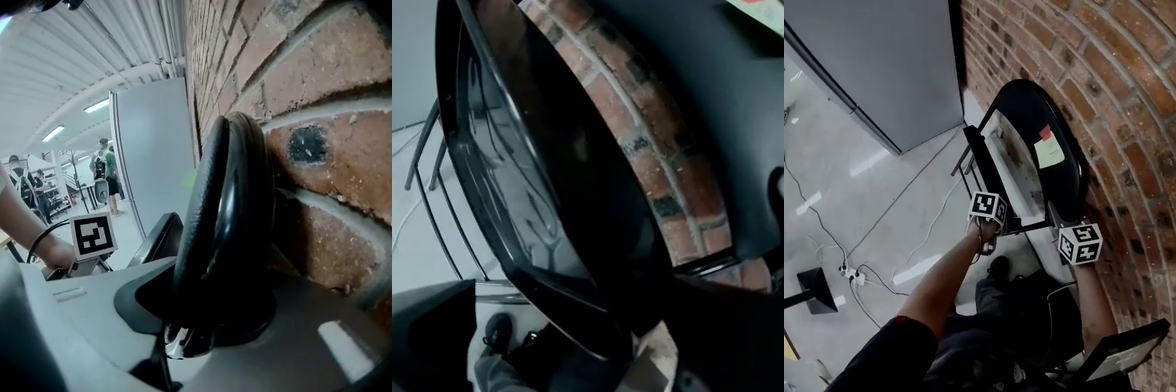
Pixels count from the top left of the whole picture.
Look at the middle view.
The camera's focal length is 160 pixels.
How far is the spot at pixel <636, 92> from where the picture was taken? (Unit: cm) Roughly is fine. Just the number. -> 20
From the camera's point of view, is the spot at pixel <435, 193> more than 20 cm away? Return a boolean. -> true
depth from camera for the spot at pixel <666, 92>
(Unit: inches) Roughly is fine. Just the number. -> 7
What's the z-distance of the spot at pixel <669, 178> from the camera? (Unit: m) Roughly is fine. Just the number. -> 0.23
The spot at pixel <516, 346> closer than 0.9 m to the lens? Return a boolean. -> true
